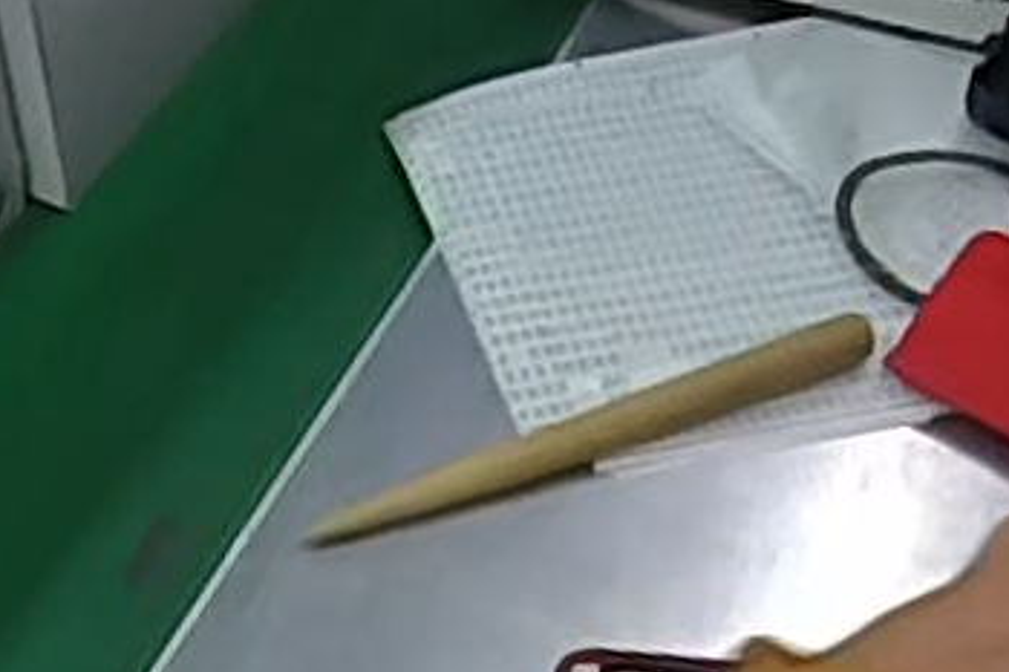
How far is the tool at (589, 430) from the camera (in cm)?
54.6
